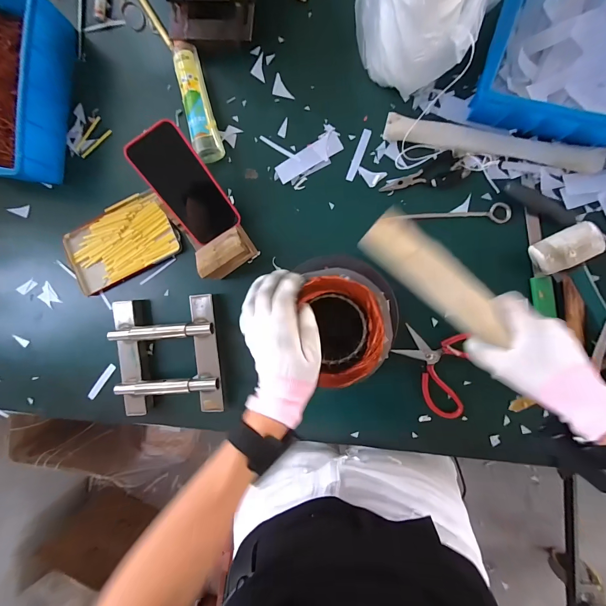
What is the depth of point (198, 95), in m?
0.474
